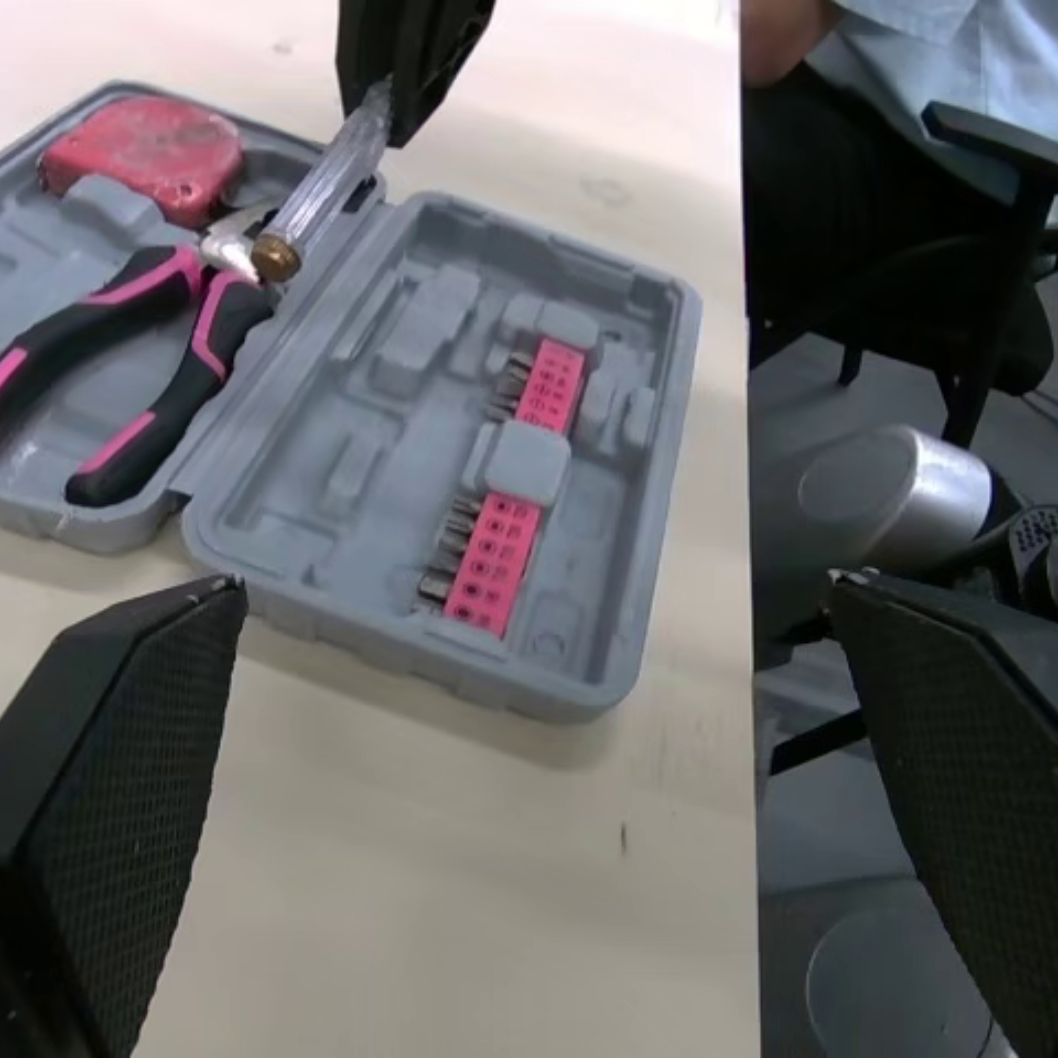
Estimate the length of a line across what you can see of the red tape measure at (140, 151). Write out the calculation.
Actual span ≈ 6.1 cm
Edge pixels: (66, 132), (238, 178)
Span in pixels = √((238 − 66)² + (178 − 132)²) = 178 px
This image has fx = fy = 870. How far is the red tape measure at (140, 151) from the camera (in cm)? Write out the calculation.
Distance from the camera = focal length × actual span / span in pixels = 870 × 6.1 / 178 = 29.8 cm
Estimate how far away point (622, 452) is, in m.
0.268
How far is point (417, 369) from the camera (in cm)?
26.8
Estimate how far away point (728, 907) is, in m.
0.196
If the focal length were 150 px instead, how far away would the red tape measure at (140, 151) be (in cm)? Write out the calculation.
Distance from the camera = focal length × actual span / span in pixels = 150 × 6.1 / 178 = 5.1 cm
